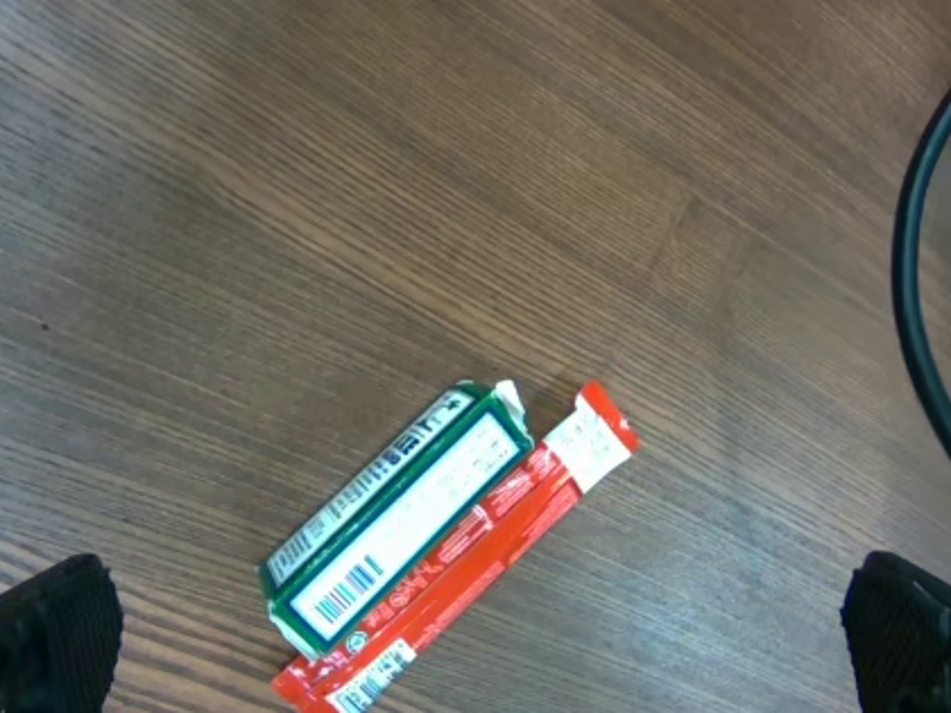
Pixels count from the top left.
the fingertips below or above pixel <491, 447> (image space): Below
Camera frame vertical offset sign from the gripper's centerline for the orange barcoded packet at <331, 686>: Down
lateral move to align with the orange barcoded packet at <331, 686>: Left: 52mm
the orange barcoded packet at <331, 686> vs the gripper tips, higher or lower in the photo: Lower
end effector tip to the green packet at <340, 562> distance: 136mm
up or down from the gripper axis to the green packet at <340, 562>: Down
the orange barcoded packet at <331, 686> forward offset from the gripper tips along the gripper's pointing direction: 98mm
